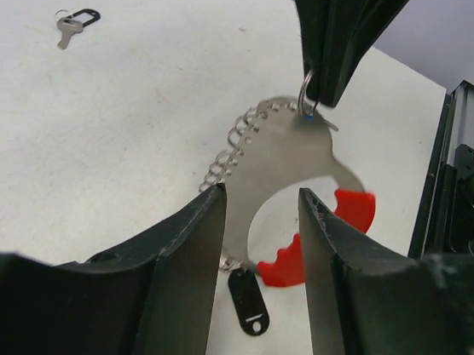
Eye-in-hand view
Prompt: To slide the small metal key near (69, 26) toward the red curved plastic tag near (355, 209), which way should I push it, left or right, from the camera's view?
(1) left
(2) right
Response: 2

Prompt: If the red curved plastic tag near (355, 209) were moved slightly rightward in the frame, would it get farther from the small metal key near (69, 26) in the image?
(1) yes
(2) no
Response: 1

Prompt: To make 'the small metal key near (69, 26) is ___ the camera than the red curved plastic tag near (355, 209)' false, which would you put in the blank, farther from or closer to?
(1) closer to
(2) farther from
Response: 1

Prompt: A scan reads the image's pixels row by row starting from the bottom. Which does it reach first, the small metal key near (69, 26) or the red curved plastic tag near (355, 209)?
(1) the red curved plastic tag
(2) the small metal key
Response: 1

